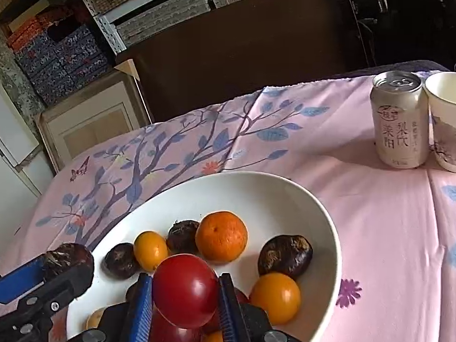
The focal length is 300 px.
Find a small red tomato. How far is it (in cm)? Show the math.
Location: (185, 286)
Edge pixels: (185, 253), (185, 328)
Span in pixels = 328 - 253 = 75 px
Actual span ≈ 3.2 cm
Distance = focal length * actual span / span in pixels = 300 * 3.2 / 75 = 12.8 cm
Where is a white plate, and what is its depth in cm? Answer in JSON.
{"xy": [270, 203], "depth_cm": 28.3}
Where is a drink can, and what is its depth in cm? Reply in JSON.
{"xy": [399, 99], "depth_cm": 20.6}
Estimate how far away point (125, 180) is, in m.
0.491
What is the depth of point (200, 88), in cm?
108.9
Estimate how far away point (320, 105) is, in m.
0.395
